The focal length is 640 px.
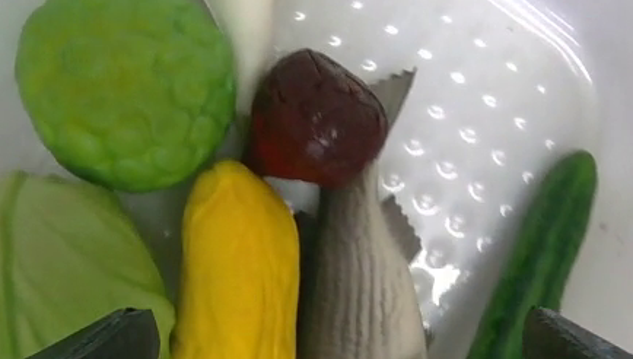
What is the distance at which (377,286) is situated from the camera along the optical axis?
0.243 m

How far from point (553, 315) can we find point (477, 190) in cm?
14.6

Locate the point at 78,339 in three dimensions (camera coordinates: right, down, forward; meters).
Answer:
(-0.045, 0.030, 0.117)

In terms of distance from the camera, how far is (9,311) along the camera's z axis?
0.580 ft

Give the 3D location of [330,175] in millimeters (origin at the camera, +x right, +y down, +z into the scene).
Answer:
(4, -1, 225)

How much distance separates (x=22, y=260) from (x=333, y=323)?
4.43 inches

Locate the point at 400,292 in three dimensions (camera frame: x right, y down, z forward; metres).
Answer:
(0.033, 0.045, 0.245)

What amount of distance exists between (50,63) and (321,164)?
0.297 ft

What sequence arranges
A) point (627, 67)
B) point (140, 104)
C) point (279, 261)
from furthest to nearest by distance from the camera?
1. point (627, 67)
2. point (279, 261)
3. point (140, 104)

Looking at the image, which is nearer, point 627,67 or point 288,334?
point 288,334

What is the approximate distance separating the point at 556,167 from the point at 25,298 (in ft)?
0.702

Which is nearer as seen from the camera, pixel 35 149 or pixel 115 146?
pixel 115 146

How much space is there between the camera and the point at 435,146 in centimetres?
27.2

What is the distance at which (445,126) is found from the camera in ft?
0.895

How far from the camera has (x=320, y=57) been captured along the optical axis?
0.228 meters

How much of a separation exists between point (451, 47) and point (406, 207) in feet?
0.236

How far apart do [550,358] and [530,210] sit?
0.156 metres

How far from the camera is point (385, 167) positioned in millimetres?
267

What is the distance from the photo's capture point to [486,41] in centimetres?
27.7

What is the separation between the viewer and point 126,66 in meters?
0.197

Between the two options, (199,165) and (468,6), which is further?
(468,6)

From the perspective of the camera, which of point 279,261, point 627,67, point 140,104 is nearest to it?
point 140,104

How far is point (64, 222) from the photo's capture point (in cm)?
19.6
